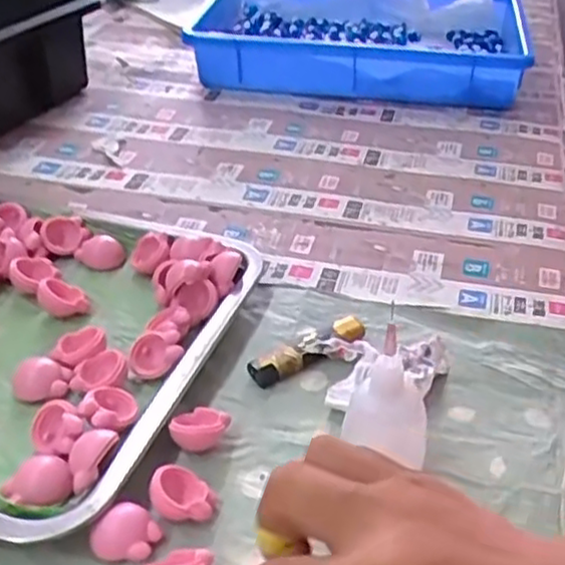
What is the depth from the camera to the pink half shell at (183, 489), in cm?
36.1
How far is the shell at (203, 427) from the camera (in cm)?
39.8
